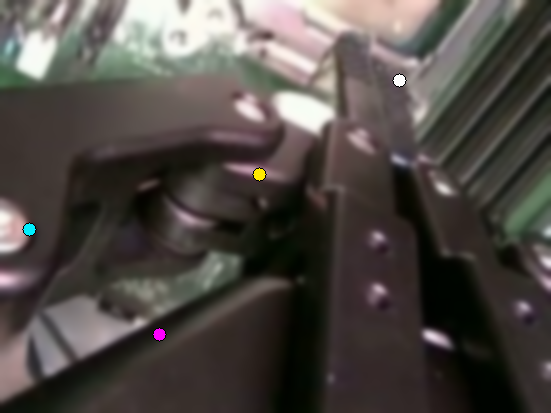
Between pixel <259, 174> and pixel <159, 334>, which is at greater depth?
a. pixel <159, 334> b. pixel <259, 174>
b. pixel <259, 174>
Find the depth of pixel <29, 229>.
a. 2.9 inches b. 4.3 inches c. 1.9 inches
a. 2.9 inches
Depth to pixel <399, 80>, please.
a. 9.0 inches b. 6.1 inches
b. 6.1 inches
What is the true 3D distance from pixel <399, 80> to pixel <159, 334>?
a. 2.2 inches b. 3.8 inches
b. 3.8 inches
